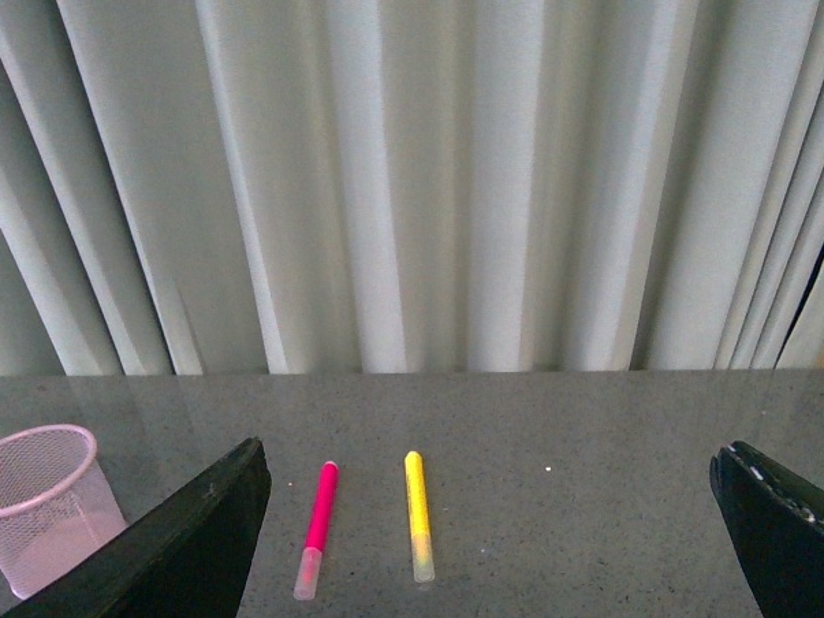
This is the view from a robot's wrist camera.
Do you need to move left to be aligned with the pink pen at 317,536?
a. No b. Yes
b

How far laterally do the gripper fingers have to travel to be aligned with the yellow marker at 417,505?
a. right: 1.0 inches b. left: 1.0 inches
b

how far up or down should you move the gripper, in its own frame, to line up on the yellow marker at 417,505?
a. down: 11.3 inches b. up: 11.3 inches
a

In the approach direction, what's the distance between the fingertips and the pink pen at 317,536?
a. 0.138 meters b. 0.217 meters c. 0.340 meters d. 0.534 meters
b

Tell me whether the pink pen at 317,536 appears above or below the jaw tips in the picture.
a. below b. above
a

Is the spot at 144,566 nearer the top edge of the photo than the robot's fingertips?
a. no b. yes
a

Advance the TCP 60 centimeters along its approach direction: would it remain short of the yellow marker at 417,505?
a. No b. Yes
a

